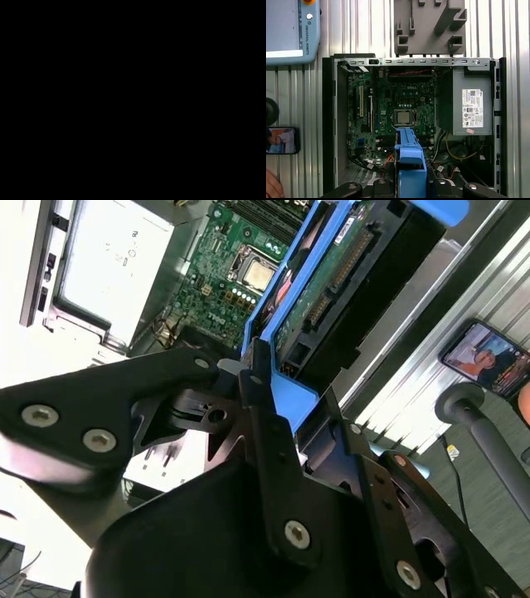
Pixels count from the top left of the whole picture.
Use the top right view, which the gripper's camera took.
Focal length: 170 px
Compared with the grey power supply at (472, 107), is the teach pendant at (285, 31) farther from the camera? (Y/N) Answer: Y
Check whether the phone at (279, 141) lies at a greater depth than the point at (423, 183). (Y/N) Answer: Y
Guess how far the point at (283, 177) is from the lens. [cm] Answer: The point at (283, 177) appears at a camera distance of 49.5 cm.
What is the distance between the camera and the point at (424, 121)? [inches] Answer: From the viewpoint of this photo, the point at (424, 121) is 19.1 in away.
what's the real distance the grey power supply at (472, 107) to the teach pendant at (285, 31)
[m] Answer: Straight-line distance, the grey power supply at (472, 107) to the teach pendant at (285, 31): 0.520 m.
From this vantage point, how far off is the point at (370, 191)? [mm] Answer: Measured from the camera, the point at (370, 191) is 105 mm away.
